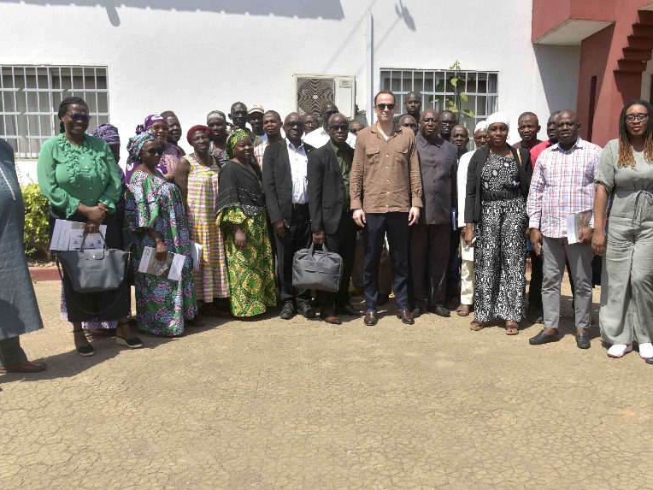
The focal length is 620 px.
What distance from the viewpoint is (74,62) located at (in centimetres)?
779

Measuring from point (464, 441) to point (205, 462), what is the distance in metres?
1.33

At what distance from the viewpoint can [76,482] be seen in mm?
2996

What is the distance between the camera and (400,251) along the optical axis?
545 centimetres

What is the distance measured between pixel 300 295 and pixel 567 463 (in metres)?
3.13

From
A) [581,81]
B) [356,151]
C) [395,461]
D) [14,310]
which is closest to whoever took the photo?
[395,461]

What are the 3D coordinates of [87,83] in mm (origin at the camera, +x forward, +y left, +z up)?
(7911, 2941, 2002)

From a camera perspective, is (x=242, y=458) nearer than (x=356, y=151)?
Yes

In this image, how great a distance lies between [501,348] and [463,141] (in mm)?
2276

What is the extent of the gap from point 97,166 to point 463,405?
3.04 metres

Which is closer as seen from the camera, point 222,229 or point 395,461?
point 395,461

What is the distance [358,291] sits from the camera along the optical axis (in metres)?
6.61

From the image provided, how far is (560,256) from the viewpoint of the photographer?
4896 millimetres

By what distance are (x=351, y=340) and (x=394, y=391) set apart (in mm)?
1102

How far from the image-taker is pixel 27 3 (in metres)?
7.66

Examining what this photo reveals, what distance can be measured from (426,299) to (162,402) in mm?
2821

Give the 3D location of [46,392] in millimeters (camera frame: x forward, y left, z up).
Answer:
(4102, 1771, -935)

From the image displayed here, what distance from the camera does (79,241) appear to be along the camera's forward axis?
179 inches

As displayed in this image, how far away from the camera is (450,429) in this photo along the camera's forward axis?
3.38 meters

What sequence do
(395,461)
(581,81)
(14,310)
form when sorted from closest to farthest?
1. (395,461)
2. (14,310)
3. (581,81)

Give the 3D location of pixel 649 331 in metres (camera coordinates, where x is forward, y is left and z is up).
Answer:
(4.47, -2.42, -0.65)

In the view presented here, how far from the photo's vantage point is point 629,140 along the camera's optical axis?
438 centimetres
